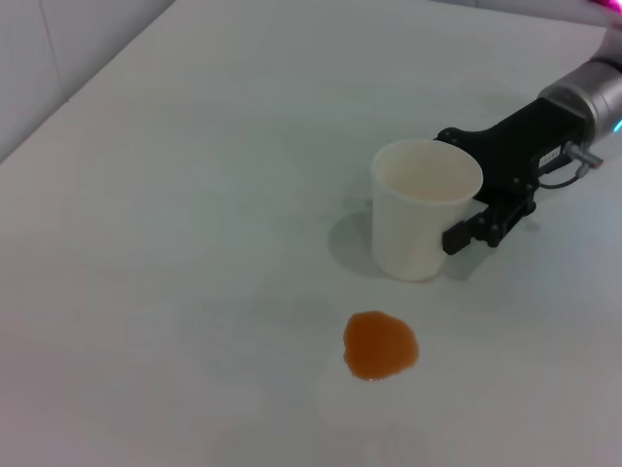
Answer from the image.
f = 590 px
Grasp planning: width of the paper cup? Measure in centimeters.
6 cm

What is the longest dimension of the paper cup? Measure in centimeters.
10 cm

